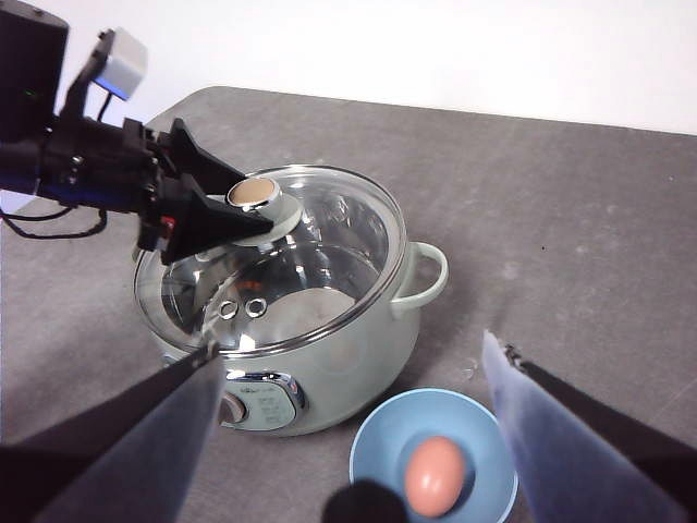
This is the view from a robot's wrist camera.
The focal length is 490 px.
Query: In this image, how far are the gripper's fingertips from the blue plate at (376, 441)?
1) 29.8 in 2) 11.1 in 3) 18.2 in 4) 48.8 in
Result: 2)
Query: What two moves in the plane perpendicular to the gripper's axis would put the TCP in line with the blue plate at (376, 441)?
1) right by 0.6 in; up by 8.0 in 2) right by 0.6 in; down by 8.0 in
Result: 2)
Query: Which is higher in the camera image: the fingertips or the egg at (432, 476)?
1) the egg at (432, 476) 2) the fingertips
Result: 2)
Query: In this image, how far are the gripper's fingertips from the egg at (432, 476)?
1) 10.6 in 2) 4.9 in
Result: 1)
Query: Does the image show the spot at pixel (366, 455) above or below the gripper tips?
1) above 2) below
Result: 2)
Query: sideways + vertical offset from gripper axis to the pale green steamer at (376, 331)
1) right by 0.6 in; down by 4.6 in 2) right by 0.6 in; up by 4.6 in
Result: 1)
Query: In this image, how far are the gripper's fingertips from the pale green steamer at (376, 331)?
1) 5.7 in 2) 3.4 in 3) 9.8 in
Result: 3)
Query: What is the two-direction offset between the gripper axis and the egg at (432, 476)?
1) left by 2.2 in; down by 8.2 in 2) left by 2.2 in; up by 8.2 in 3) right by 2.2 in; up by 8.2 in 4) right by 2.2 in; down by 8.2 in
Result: 4)
